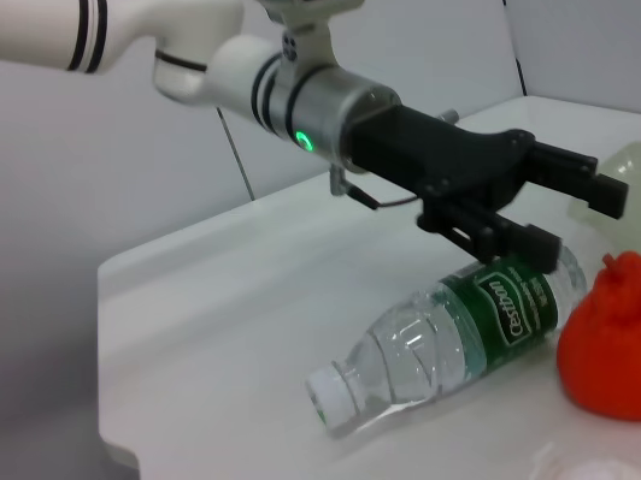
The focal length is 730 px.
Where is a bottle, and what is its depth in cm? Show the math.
Position in the image: (458, 336)
Opposite edges: (316, 408), (580, 263)
Span in pixels = √((580 - 316)² + (408 - 263)²) = 301 px
Physical span ≈ 18.0 cm
Depth = focal length × physical span / span in pixels = 730 × 18.0 / 301 = 43.7 cm
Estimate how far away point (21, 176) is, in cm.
80.4
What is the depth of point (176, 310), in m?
0.66
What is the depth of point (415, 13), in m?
0.92
